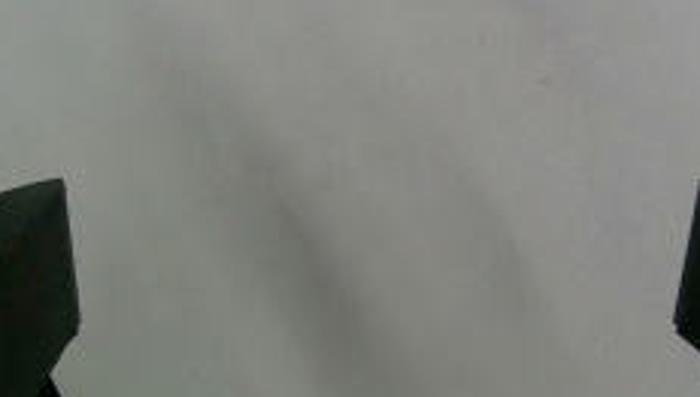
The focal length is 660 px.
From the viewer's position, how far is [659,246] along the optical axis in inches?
6.39

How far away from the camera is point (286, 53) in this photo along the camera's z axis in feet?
0.533

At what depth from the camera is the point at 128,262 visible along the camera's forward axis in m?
0.166

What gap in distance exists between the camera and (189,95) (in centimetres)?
16.4

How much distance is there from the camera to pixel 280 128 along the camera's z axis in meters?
0.163

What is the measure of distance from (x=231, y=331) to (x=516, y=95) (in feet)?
0.300

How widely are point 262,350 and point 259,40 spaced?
77 mm

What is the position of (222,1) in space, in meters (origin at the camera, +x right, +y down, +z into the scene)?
(-0.032, -0.050, 0.162)

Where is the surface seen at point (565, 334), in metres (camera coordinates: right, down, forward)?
(0.052, 0.033, 0.164)

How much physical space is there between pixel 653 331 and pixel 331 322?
7.7 cm

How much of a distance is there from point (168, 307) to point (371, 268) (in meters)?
0.052

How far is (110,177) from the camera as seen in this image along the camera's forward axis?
0.165 metres

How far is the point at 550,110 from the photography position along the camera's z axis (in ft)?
0.530

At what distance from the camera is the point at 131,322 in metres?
0.167

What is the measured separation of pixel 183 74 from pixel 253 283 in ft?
0.182

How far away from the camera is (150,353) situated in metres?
0.167

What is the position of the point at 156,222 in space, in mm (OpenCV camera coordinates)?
(-49, 6, 165)

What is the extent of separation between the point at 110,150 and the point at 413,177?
0.252ft
